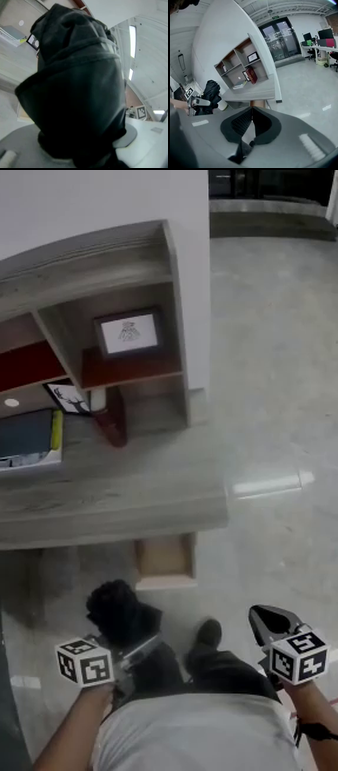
Prompt: How much extra distance from the camera does point x=131, y=74 have compared with point x=124, y=43 (feet)?
Response: 2.4 feet.

Prompt: As seen in the photo, which lies farther from the camera: point x=132, y=53 or point x=125, y=63?
Response: Point x=125, y=63.

Prompt: Depth of point x=129, y=51 from the viewer (feet)?
Response: 7.6 feet.

Prompt: How far is point x=124, y=49 from where the picture was taken (feet)?
Response: 8.2 feet.

Prompt: the depth at point x=120, y=43 (feet)?
Response: 7.7 feet.

